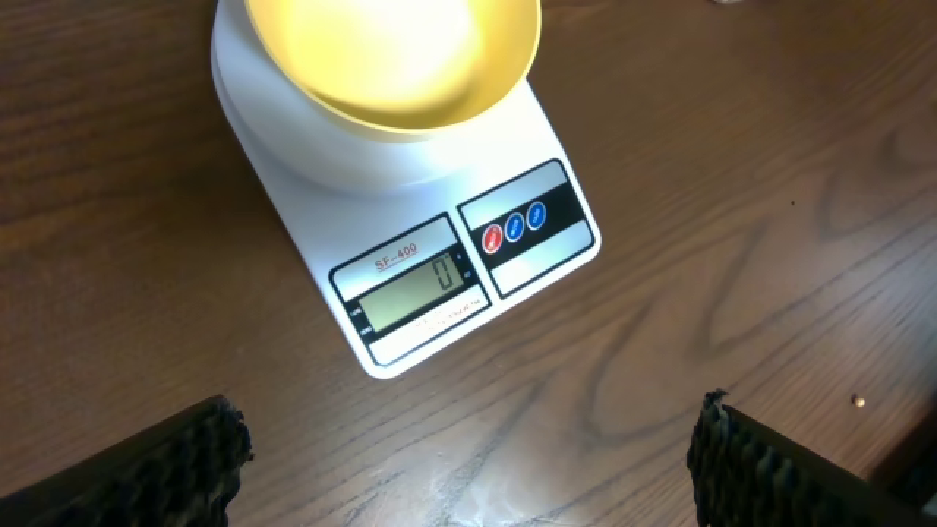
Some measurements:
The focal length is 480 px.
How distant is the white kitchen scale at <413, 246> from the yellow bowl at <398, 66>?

8.6 centimeters

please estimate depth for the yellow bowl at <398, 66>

22.5 centimeters

